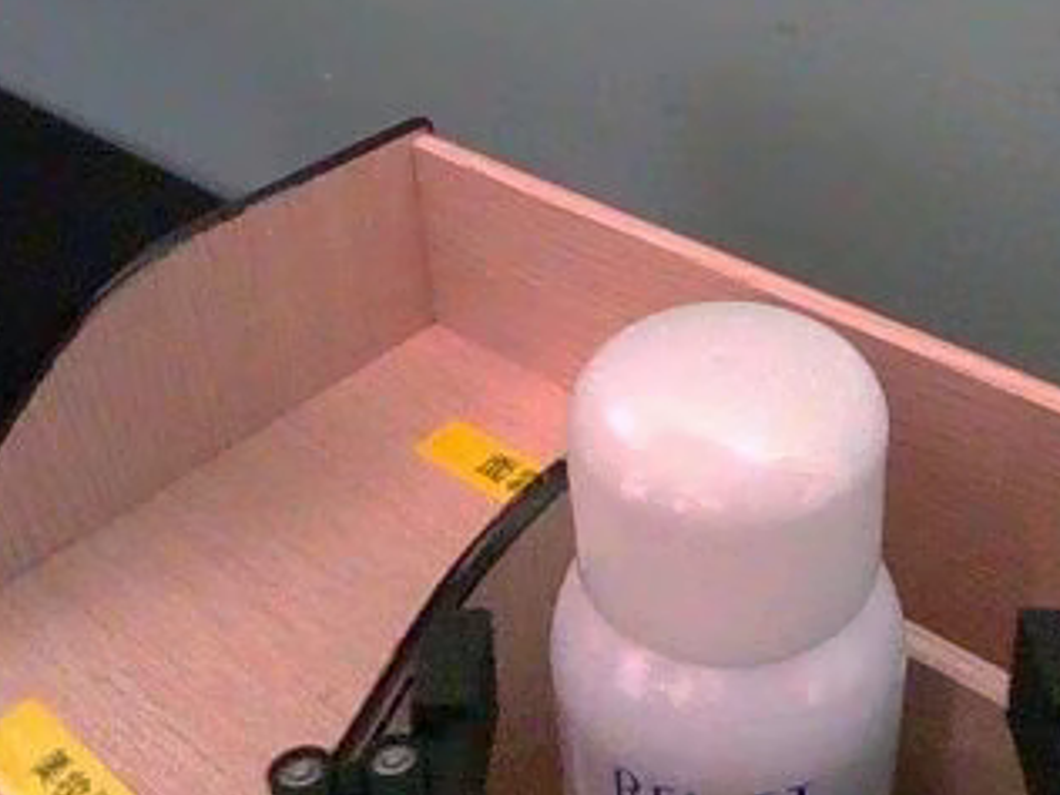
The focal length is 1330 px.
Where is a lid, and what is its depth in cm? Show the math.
Location: (726, 420)
Opposite edges: (727, 303), (727, 662)
Apparent size = 662 - 303 = 359 px
True size ~ 4.0 cm
Depth = focal length * true size / apparent size = 1330 * 4.0 / 359 = 14.8 cm
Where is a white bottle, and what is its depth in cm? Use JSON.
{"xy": [726, 622], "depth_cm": 14.2}
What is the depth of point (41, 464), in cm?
26.3
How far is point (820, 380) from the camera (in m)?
0.143
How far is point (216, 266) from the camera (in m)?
0.283
